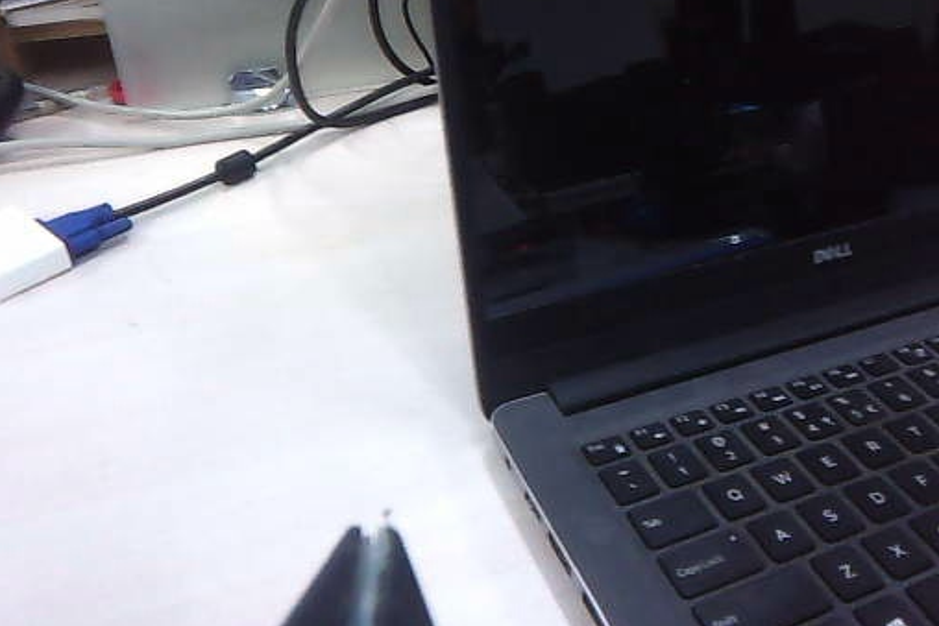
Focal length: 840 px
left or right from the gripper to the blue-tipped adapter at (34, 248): Left
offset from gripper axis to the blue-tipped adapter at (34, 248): Left 8 inches, down 5 inches
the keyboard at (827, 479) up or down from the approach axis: Down
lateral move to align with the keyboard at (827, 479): Right 5 inches
